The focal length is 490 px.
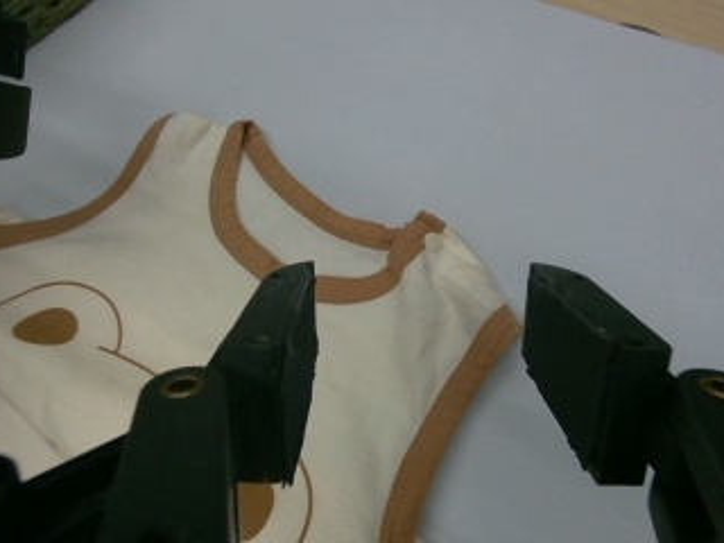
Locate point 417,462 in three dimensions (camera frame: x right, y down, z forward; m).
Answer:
(0.020, 0.068, 0.175)

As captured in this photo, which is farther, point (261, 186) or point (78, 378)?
point (261, 186)

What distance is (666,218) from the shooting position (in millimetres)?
212

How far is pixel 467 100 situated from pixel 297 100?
0.299 feet

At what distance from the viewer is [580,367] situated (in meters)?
0.077

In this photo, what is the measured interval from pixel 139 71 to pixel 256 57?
70 millimetres

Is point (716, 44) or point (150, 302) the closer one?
point (150, 302)

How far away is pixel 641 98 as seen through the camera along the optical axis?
243 millimetres

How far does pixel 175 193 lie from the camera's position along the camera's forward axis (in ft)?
0.811

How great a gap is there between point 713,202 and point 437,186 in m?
0.123

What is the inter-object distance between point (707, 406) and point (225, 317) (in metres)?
0.183

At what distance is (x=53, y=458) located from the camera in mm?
191

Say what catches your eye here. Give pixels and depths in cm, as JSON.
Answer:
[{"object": "bodysuit", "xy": [130, 259], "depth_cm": 23.1}]

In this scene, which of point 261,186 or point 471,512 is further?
point 261,186

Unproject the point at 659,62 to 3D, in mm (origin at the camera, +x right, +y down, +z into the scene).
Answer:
(158, -111, 253)

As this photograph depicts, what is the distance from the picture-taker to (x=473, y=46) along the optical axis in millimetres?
273

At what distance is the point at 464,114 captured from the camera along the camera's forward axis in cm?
25.1

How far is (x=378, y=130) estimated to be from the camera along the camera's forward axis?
252mm
